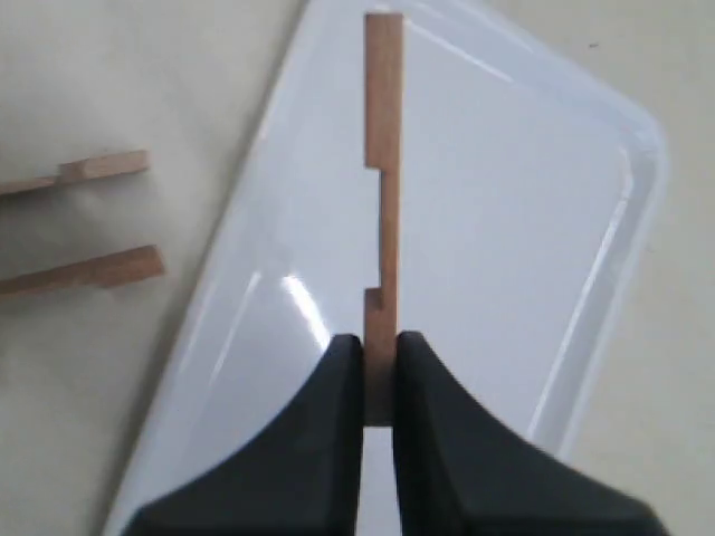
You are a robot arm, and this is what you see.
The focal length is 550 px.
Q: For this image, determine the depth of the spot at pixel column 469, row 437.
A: around 75 mm
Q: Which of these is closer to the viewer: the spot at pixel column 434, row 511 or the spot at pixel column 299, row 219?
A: the spot at pixel column 434, row 511
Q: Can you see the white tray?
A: yes
